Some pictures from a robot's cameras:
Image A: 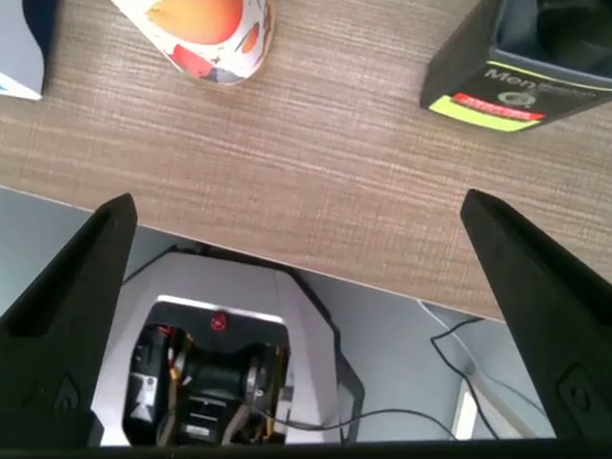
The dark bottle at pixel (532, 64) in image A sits 17 cm from the camera.
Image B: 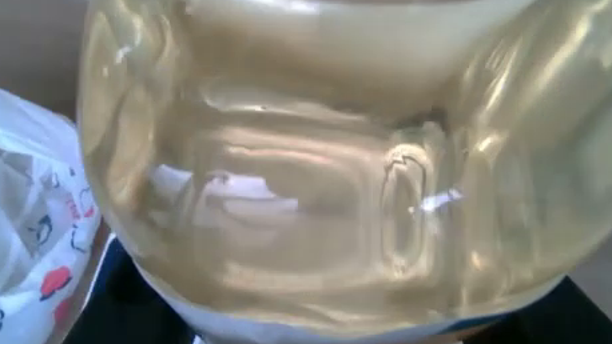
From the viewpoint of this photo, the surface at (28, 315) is 31 cm away.
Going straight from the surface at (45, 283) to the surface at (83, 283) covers 5 cm.
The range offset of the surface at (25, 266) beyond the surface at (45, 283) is 6 cm.
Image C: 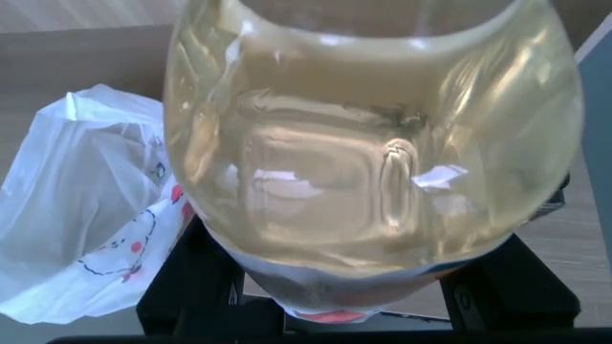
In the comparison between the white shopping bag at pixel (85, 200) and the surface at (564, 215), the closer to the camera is the surface at (564, 215).
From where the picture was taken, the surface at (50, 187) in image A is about 27 cm away.
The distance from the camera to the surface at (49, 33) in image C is 67 cm.
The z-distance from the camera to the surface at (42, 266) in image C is 43 cm.
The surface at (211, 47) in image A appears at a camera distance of 19 cm.
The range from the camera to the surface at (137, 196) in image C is 47 cm.
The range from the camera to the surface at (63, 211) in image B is 40 cm.
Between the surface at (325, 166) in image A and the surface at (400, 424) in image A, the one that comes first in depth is the surface at (325, 166) in image A.
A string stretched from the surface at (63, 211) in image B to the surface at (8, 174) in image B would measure 8 cm.
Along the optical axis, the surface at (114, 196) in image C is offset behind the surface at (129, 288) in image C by 9 cm.
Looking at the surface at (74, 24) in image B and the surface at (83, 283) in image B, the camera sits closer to the surface at (83, 283) in image B.
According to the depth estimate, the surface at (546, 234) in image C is 38 cm from the camera.
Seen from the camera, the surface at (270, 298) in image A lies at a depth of 81 cm.
